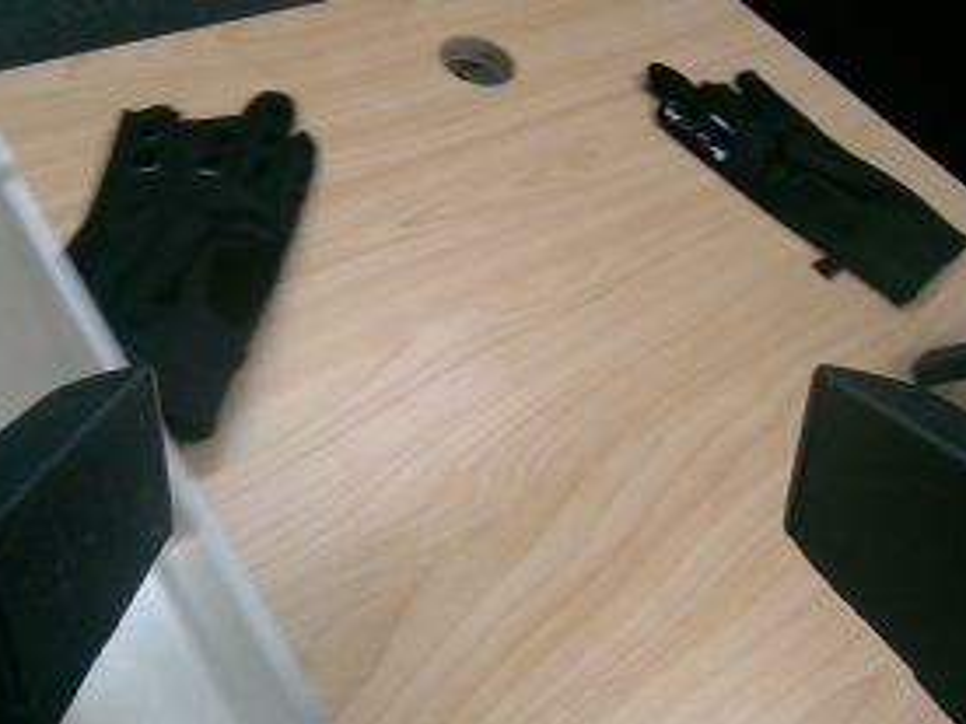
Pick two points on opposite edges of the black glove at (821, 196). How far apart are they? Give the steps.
Real span ≈ 21.1 cm
Edges: (653, 68), (929, 278)
Apparent span = √((929 - 653)² + (278 - 68)²) = 347 px
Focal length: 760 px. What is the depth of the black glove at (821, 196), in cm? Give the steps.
Distance from the camera = focal length · real span / apparent span = 760 · 21.1 / 347 = 46.2 cm
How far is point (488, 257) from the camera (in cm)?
39.4
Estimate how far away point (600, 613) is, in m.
0.306
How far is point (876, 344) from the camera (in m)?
0.417
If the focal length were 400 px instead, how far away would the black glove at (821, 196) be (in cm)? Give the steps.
Distance from the camera = focal length · real span / apparent span = 400 · 21.1 / 347 = 24.3 cm
